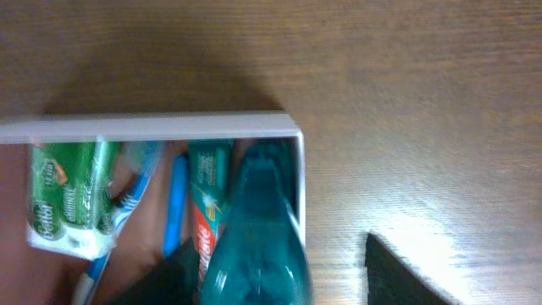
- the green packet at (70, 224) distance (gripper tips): 16.0 centimeters
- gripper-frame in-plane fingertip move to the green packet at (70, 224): left: 13.3 centimeters, then down: 4.9 centimeters
